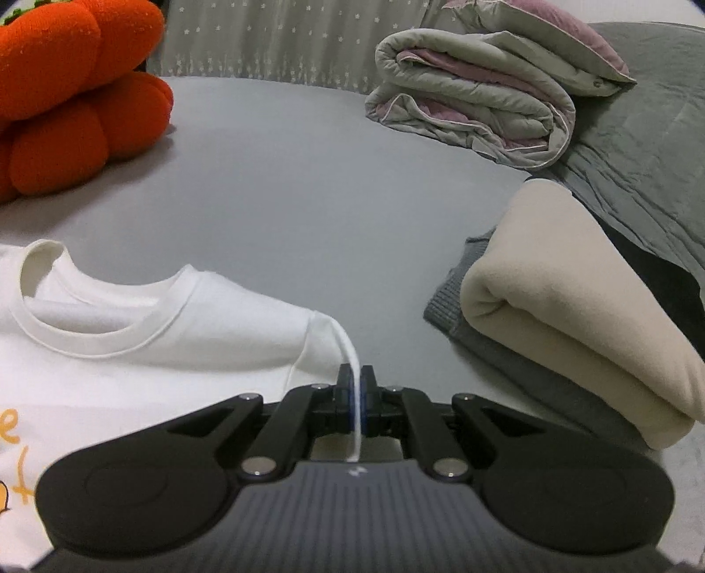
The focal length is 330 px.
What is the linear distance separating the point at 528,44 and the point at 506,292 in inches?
27.56

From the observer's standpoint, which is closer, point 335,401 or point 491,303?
point 335,401

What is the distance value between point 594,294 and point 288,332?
0.520ft

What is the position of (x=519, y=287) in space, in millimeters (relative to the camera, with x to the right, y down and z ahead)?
(86, -3, 159)

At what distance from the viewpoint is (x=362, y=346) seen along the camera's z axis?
19.1cm

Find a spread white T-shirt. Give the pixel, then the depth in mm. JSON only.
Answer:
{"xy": [131, 351], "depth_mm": 127}

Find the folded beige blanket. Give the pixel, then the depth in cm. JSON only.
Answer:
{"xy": [573, 316], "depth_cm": 14.3}

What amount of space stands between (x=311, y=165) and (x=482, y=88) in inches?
18.69

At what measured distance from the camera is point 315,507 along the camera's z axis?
0.153 feet

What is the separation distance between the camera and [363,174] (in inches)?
15.43

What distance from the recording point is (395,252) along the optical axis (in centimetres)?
27.3

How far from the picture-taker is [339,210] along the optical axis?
307 millimetres

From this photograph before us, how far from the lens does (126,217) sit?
23.4 centimetres

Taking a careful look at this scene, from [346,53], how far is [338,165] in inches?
56.18

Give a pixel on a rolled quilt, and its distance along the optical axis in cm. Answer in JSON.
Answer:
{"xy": [480, 97], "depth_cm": 58.7}

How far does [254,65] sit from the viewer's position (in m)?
1.39

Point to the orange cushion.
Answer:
[65, 101]

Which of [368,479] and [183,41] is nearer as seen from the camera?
[368,479]

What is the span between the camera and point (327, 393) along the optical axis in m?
0.10

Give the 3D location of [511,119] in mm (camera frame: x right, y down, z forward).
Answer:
(350, -394, 608)

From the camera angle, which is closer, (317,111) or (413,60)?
(413,60)
